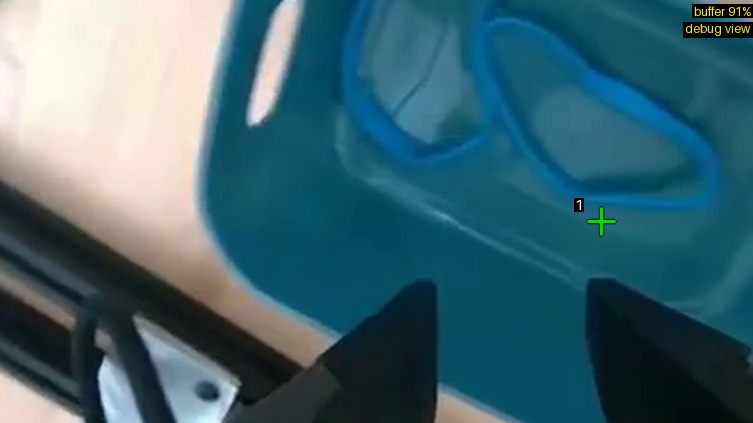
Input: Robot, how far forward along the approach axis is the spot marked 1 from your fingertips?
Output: approx. 7.8 cm
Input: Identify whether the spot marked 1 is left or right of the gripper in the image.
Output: right
